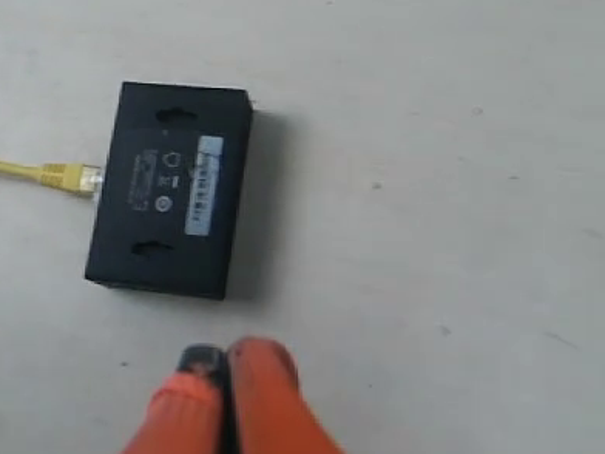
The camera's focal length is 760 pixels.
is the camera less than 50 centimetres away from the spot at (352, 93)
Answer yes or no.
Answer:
yes
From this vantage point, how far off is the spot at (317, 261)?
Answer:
The depth is 30.7 centimetres.
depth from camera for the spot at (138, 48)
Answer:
33.4 centimetres.
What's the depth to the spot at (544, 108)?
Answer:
Depth: 31.2 centimetres.
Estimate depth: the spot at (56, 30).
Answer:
Depth: 34.0 centimetres.
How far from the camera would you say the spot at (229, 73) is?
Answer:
It's 32.7 centimetres away.
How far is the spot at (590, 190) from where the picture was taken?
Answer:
About 30.4 centimetres from the camera.
